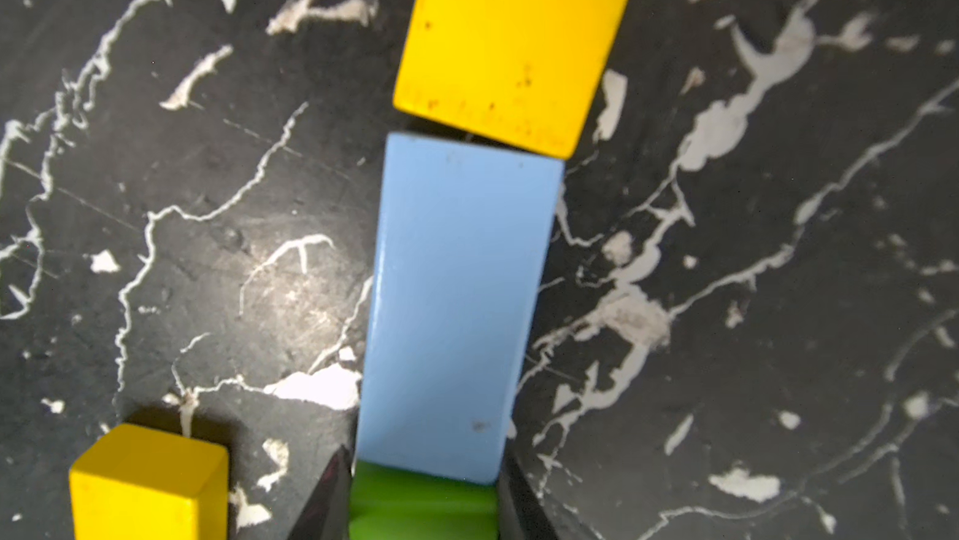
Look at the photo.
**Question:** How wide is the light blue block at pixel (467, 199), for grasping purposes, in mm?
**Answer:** 27

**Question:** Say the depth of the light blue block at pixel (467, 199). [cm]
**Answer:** 6.6

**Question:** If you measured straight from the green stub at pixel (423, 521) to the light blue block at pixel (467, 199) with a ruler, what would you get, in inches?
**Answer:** 2.2

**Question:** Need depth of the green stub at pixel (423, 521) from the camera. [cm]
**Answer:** 7.7

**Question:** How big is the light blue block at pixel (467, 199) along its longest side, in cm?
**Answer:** 5.8

